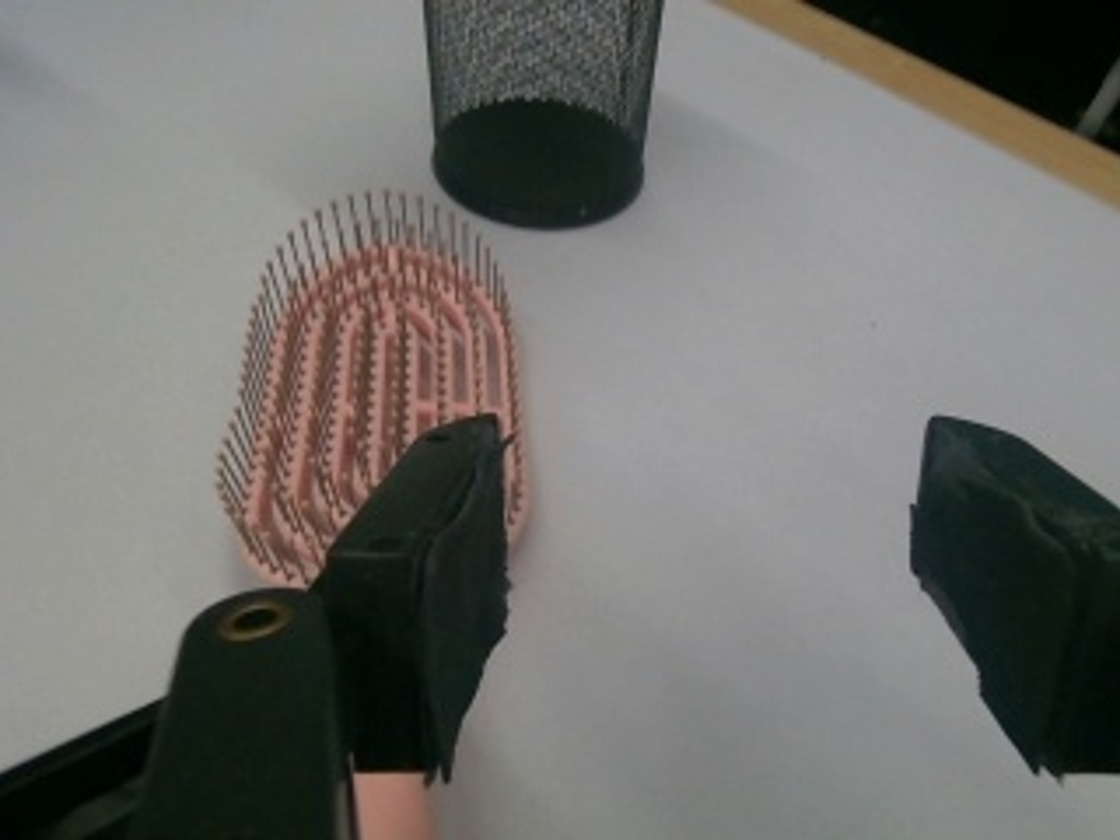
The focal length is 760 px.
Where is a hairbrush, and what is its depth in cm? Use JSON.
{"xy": [376, 334], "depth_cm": 22.6}
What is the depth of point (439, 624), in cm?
7.1
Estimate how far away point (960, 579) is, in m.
0.087
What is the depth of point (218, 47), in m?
0.331
